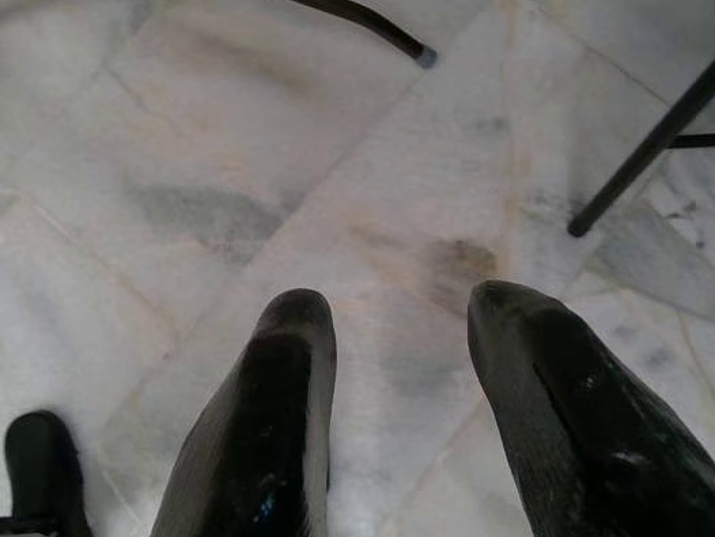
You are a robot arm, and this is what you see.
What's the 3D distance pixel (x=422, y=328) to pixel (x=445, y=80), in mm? 326 mm.
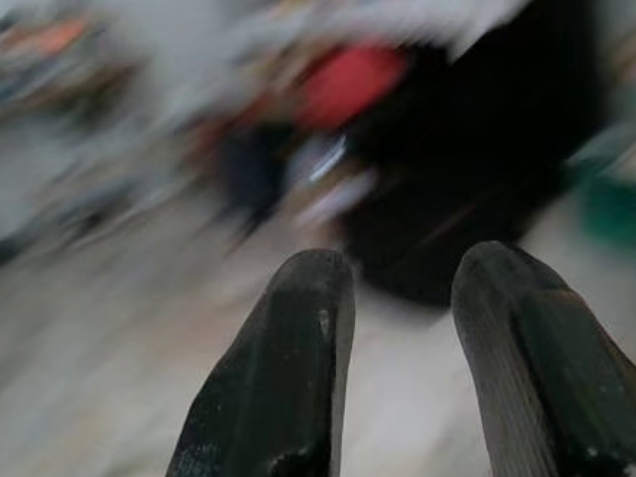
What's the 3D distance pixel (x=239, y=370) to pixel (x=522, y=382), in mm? 32 mm.
